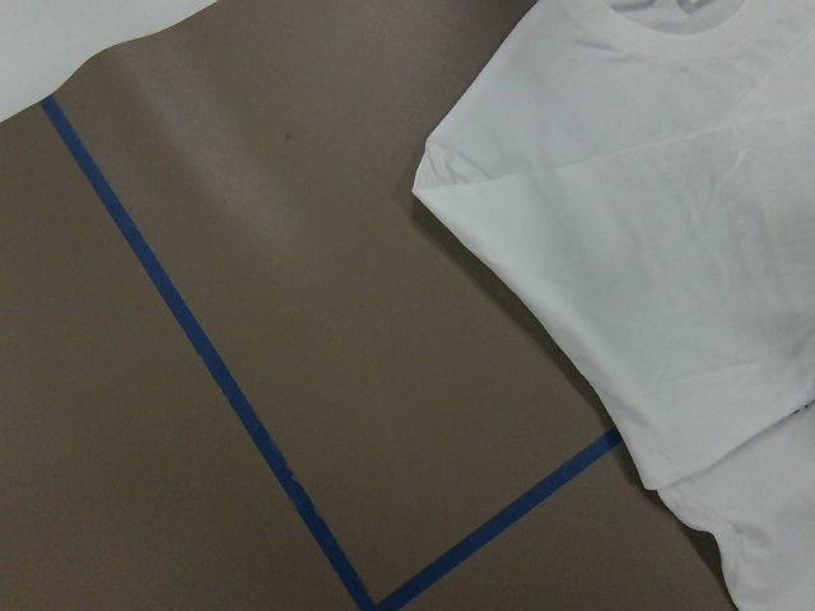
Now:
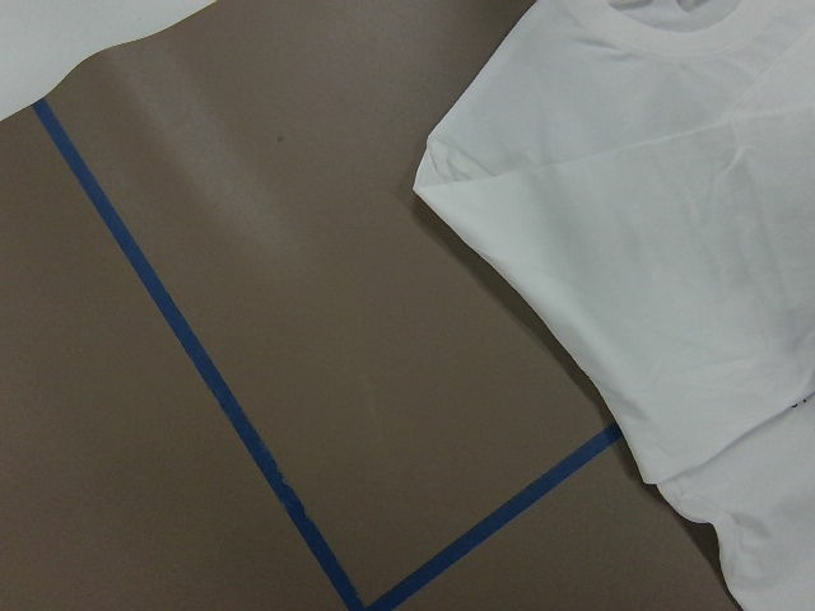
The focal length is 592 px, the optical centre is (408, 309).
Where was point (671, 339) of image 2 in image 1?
[672, 343]
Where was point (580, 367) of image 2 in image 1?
[579, 371]
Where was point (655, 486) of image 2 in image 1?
[655, 492]
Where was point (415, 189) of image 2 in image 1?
[414, 191]
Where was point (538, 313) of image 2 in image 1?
[537, 317]
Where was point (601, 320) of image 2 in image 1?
[601, 323]
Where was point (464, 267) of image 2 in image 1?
[463, 270]
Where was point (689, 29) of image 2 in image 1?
[690, 33]
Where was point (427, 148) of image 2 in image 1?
[425, 150]
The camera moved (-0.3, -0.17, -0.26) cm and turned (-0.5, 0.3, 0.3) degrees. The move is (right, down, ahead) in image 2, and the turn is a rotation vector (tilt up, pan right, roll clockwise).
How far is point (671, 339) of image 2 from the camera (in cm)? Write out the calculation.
Same point in image 1: (672, 343)
Lens distortion: small
Without the rotation = (672, 343) rotated by (0.5, -0.3, -0.3) degrees = (668, 336)
Shift in x = 668 - 671 = -3 px, too small to triangulate
Depth by eye ≈ 37.8 cm
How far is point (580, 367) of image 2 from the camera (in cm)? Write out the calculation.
Same point in image 1: (579, 371)
Lens distortion: small
Without the rotation = (579, 371) rotated by (0.5, -0.3, -0.3) degrees = (576, 365)
Shift in x = 576 - 580 = -4 px, too small to triangulate
Depth by eye ≈ 37.6 cm
